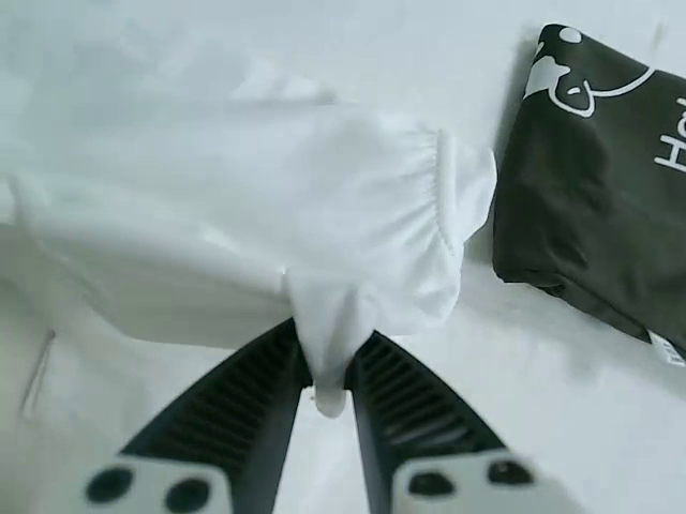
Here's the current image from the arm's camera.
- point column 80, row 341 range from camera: 198 mm.
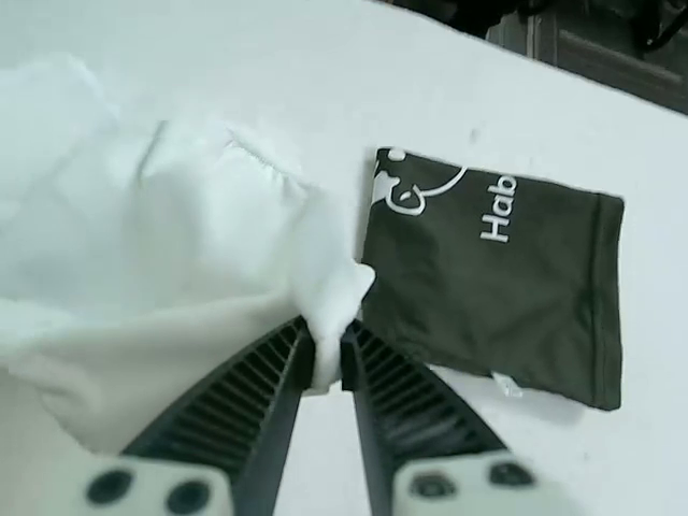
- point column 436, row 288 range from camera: 283 mm.
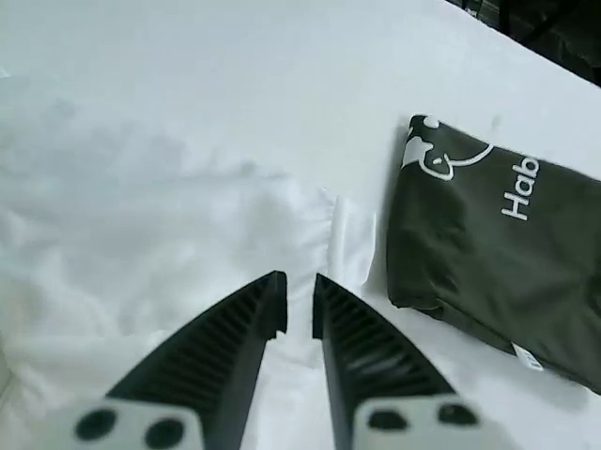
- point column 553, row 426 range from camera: 259 mm.
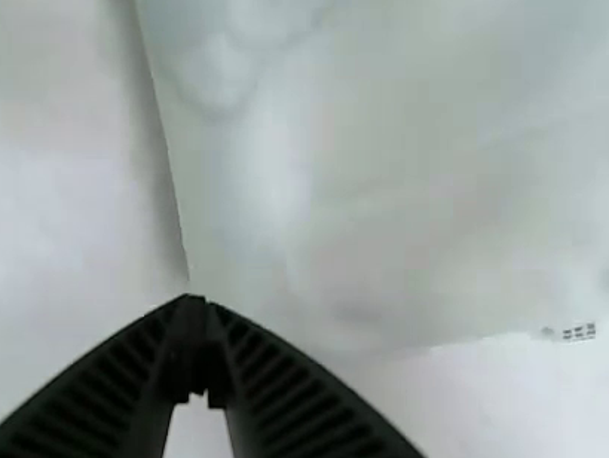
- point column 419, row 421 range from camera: 222 mm.
